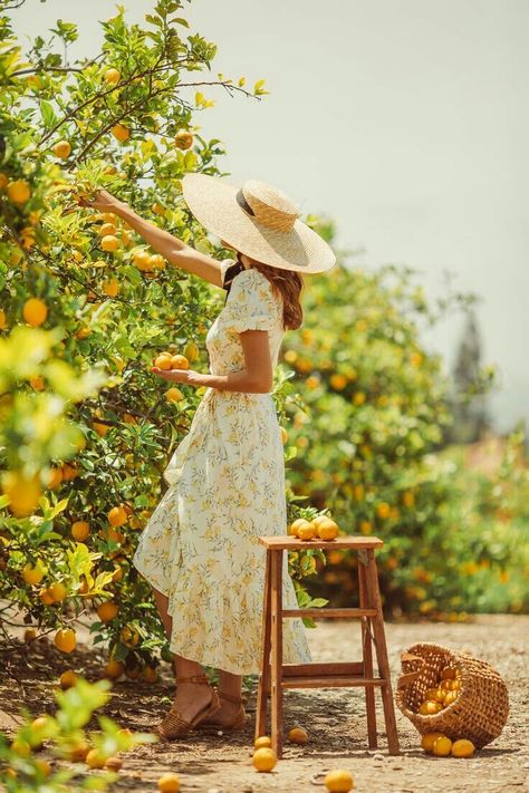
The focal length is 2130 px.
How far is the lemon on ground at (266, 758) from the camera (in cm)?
606.6
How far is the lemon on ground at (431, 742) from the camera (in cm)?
691.6
